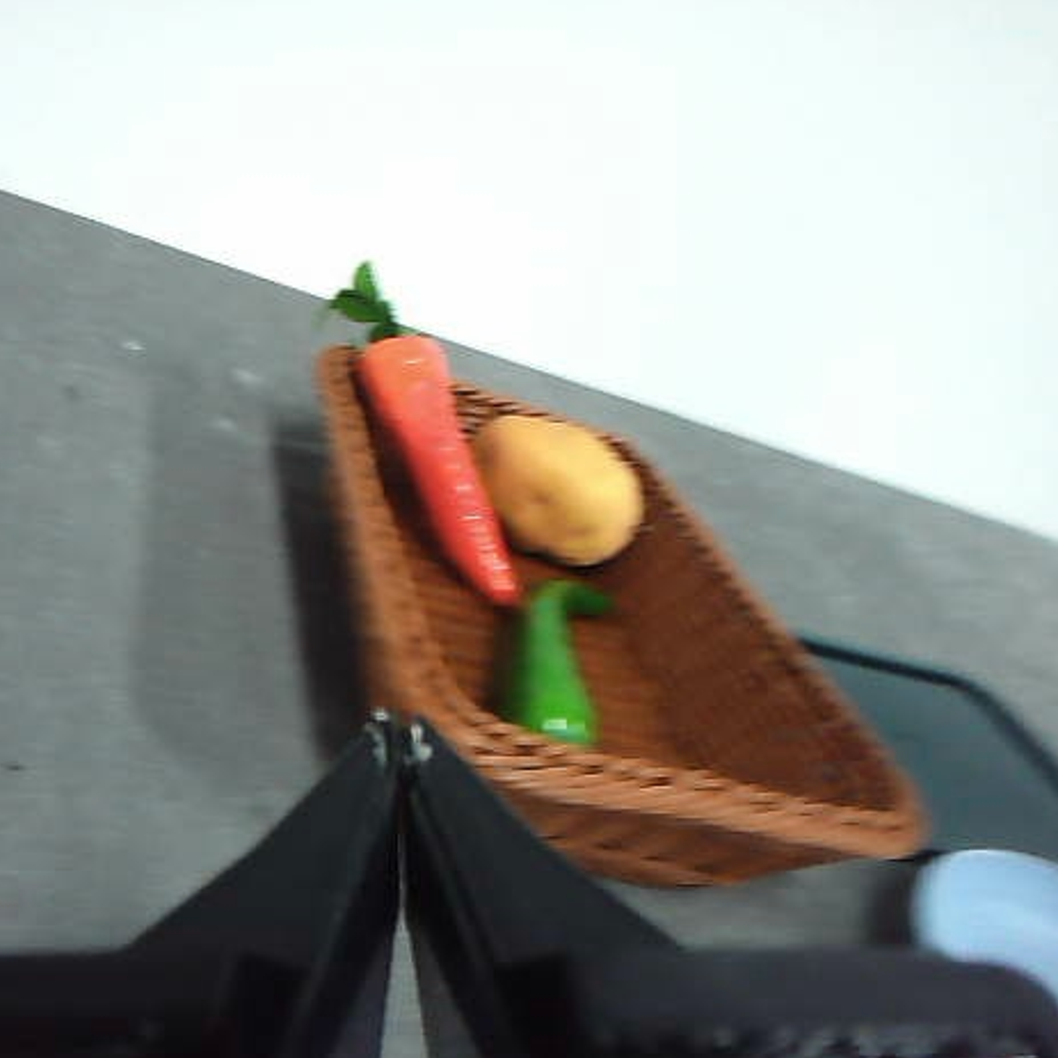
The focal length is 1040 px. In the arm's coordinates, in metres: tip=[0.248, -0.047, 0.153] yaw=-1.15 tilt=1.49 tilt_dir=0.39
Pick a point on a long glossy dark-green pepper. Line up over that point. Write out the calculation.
Long glossy dark-green pepper: at (544, 666)
Spot straight below the gripper: below the image
Offset right in the image ≈ 0.093 m
Offset up in the image ≈ 0.207 m
Image right, in the arm's axes = (cos(yaw), sin(yaw)) = (cos(-1.15), sin(-1.15)) = (0.408, -0.913)
Image up, in the arm's axes = (-sin(yaw), cos(yaw)) = (0.913, 0.408)
Move = offset right × image right + offset up × image up = 0.093 × (0.408, -0.913) + 0.207 × (0.913, 0.408) = (0.227, 0.000) m
Goal = tip + move = (0.248, -0.047) + (0.227, 0.000) = (0.475, -0.047) m
Distance to move = √(0.227² + 0.000²) = 0.227 m
Already lined up (within 0.02 m)? 0.227 ≥ 0.02, so no
